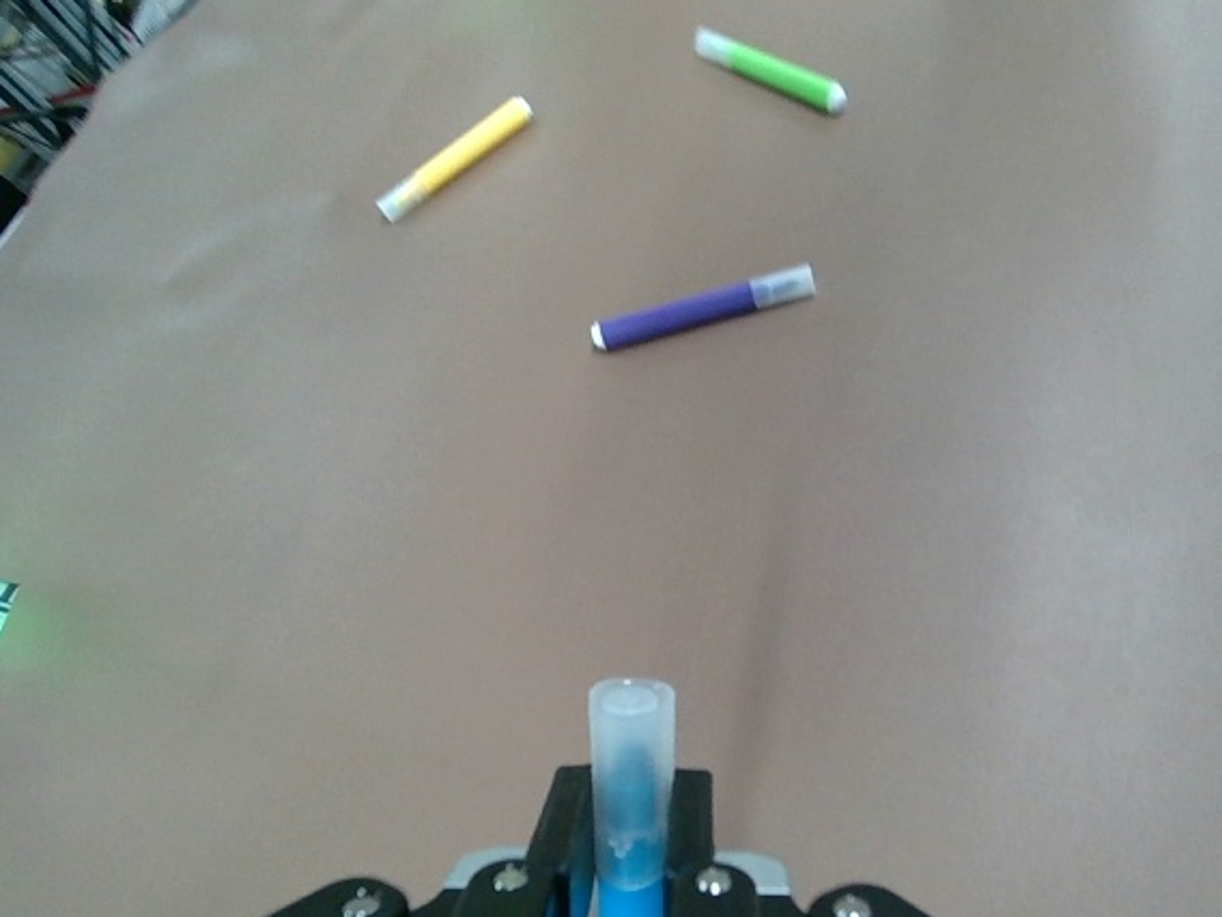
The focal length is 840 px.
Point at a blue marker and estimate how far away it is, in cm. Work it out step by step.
Pixel: (790, 285)
Edges: (592, 338), (812, 279)
Apparent size = √((812 − 592)² + (338 − 279)²) = 228 px
True size ≈ 13.1 cm
Distance = focal length × true size ÷ apparent size = 840 × 13.1 ÷ 228 = 48.3 cm
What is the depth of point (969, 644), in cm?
37.0
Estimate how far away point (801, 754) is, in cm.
36.7
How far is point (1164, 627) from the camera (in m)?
0.35
